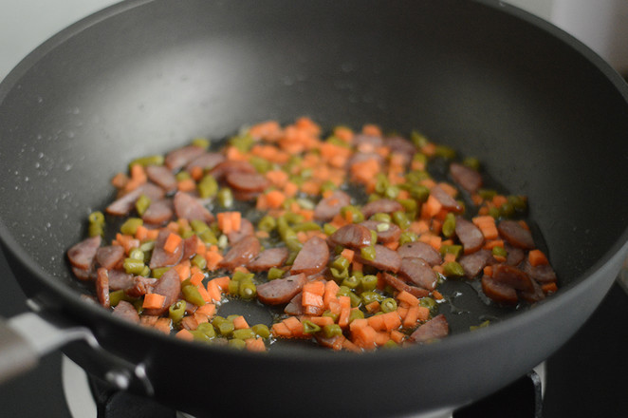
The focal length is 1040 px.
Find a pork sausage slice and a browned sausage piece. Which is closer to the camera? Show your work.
Pork sausage slice: at (281, 289), depth ≈ 44.2 cm
Browned sausage piece: at (133, 197), depth ≈ 49.1 cm
Depths: 44.2 < 49.1
Closer to the camera: pork sausage slice
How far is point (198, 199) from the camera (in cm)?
49.9
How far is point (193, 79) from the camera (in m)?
0.52
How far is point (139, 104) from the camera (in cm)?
51.0
